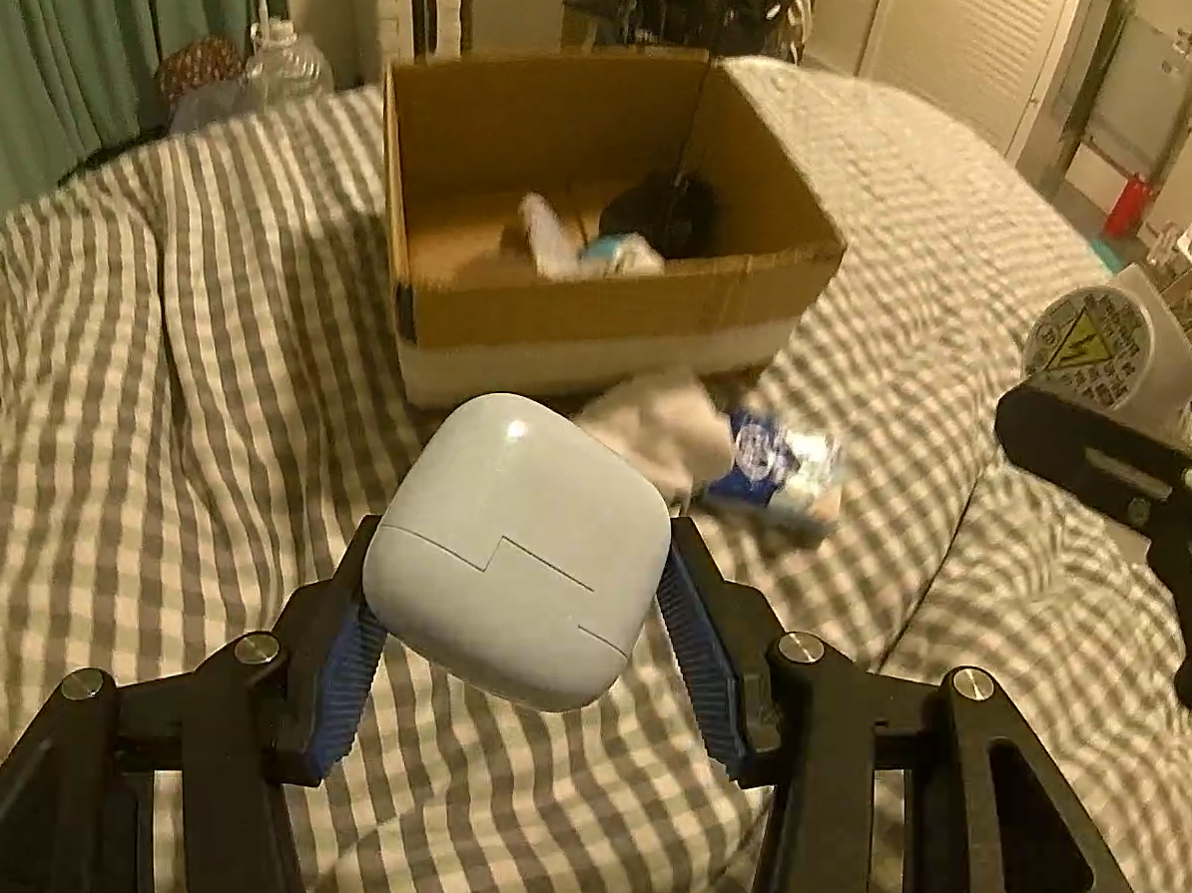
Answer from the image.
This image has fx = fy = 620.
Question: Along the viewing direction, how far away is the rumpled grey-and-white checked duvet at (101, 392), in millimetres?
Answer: 240 millimetres

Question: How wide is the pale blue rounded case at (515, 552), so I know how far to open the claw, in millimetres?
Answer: 45 millimetres

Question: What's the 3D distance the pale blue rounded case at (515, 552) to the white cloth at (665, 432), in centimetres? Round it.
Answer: 19 centimetres

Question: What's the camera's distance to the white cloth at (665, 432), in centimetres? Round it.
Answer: 27 centimetres

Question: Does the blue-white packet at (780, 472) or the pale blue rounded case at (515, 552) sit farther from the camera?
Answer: the blue-white packet

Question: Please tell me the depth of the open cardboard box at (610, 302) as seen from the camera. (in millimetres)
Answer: 256 millimetres

